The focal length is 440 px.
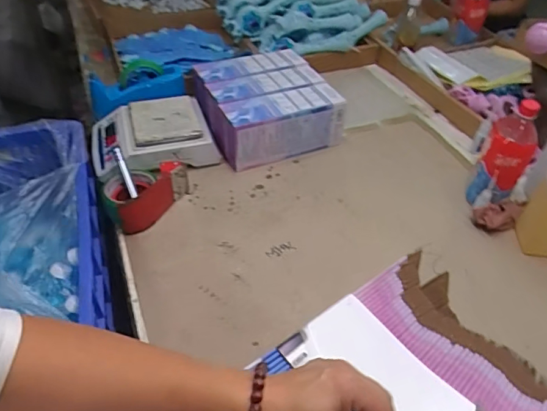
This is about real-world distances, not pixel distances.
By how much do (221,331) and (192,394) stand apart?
31.7 centimetres

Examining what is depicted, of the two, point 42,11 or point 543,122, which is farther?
point 42,11

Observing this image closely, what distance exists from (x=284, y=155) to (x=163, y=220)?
0.288m

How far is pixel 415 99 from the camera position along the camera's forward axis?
115.6 centimetres

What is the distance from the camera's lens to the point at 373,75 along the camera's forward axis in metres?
1.238

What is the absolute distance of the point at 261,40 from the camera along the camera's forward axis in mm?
1286

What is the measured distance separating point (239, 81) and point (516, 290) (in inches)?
27.15

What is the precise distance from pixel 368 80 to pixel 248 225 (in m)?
0.650

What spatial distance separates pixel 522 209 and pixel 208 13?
1.169 metres

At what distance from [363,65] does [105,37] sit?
76.8 cm

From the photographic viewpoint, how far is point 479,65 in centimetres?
134.4

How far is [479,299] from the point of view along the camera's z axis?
0.719 m

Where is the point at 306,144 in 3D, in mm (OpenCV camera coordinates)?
(72, -133, 943)

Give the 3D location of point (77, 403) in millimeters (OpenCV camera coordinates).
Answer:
(-134, 136, 317)

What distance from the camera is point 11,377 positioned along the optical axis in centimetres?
31.6

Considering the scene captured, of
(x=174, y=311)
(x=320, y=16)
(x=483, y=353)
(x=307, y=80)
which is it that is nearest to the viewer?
(x=483, y=353)

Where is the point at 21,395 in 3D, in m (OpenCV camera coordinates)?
(-0.170, 0.128, 0.313)

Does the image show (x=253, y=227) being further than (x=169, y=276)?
Yes

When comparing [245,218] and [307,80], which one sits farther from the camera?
[307,80]

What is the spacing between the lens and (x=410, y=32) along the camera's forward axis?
1.237m

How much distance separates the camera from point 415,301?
483 millimetres

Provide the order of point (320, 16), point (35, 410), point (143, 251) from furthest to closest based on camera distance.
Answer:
point (320, 16) > point (143, 251) > point (35, 410)

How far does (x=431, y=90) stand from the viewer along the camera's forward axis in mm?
1135
